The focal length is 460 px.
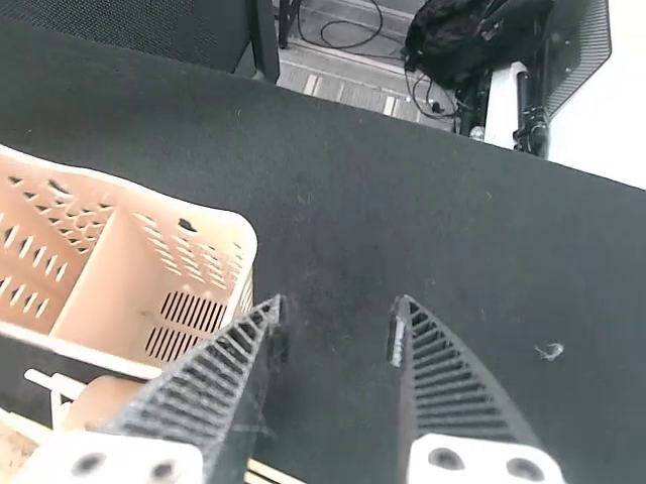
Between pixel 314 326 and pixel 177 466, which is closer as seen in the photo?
pixel 177 466

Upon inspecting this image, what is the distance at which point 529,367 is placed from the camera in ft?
1.133

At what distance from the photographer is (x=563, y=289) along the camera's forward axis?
1.208 ft

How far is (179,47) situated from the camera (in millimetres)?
573

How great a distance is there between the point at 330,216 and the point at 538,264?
17.3 centimetres

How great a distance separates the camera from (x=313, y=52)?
112.2 cm

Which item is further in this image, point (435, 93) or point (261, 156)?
point (435, 93)

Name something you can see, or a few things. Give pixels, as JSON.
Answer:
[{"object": "basket", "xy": [122, 262]}]

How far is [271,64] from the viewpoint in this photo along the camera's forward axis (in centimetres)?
66.0

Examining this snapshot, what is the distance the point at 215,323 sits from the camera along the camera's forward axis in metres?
0.341

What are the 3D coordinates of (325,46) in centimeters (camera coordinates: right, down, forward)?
(2.0, -46.4, 113.1)

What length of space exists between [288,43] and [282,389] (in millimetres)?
988

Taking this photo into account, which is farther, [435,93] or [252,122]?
[435,93]

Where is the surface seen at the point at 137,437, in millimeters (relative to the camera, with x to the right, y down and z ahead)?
(-32, 36, 82)

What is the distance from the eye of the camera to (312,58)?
1116 millimetres

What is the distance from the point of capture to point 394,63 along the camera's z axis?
1.121 metres

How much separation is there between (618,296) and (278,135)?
310 millimetres

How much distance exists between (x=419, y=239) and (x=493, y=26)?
734 mm
